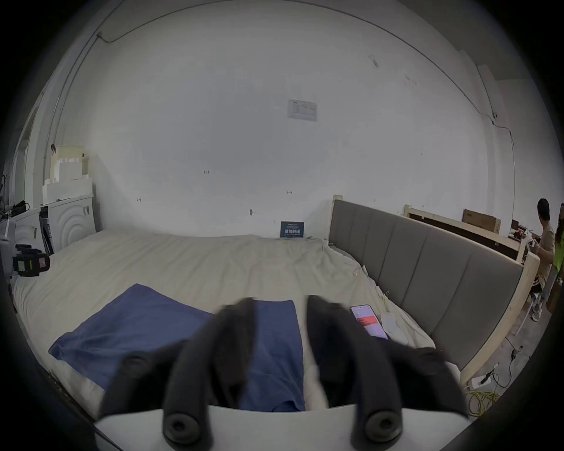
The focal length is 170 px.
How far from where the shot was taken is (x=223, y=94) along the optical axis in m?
0.94

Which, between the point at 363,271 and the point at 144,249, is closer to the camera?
the point at 363,271

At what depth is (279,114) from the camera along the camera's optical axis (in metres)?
1.04

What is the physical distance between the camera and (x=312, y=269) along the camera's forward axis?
2.440 feet

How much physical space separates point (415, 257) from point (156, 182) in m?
1.60

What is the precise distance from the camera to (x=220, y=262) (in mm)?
758

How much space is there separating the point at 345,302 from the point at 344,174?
99.2 cm

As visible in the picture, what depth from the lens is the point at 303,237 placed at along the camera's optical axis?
1286 millimetres

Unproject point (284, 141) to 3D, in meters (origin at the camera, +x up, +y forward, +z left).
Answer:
(0.605, 1.093, -0.015)

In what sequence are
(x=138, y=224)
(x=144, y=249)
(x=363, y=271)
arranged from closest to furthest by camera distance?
1. (x=363, y=271)
2. (x=144, y=249)
3. (x=138, y=224)

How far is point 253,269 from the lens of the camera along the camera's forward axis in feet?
2.38

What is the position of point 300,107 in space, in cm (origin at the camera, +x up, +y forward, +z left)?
(88.1, 103.4, -13.8)

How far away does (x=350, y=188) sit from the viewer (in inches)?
48.52

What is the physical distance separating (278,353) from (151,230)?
1.37 meters

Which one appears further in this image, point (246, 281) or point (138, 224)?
point (138, 224)

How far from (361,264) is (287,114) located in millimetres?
1094

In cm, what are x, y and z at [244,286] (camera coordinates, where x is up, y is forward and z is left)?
(-22.7, 59.2, 14.2)

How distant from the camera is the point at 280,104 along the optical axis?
3.330ft

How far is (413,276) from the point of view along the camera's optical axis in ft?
1.33

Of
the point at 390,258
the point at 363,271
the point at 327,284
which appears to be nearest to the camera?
the point at 390,258

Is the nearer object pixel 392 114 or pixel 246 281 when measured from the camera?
pixel 246 281

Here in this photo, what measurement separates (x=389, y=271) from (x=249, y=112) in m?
1.27

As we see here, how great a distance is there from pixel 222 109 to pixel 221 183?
0.56 m
